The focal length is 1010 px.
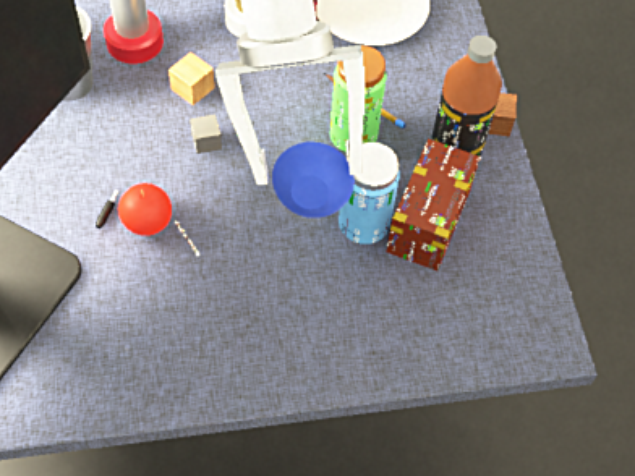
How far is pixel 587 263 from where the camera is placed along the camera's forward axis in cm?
196.5

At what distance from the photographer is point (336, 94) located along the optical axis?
1205mm

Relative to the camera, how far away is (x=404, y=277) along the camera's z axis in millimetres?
1191

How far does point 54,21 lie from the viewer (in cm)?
103.5

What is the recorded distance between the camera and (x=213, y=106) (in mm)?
1313

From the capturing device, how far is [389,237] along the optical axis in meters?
1.177

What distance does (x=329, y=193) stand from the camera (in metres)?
0.954

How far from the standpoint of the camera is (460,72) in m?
1.145

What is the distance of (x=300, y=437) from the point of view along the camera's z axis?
175.8 cm

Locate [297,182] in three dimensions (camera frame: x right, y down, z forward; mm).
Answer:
(-19, -53, 951)
